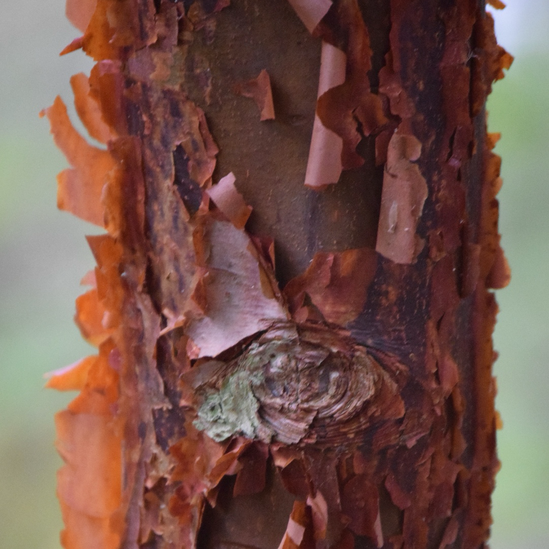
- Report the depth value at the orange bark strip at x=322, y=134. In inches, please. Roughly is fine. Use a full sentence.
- The estimated depth of the orange bark strip at x=322, y=134 from the camera is 8 inches.
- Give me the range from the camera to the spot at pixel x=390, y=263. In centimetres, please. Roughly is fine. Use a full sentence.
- The spot at pixel x=390, y=263 sits 21 centimetres from the camera.
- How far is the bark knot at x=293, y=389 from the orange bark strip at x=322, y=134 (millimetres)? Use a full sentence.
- The distance separating the bark knot at x=293, y=389 and the orange bark strip at x=322, y=134 is roughly 62 millimetres.
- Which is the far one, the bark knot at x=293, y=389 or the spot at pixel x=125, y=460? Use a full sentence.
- Of the bark knot at x=293, y=389 and the spot at pixel x=125, y=460, the camera is farther from the spot at pixel x=125, y=460.
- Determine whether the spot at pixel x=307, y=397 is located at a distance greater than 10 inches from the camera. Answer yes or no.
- No.
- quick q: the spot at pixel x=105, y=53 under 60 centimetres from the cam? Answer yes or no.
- Yes.
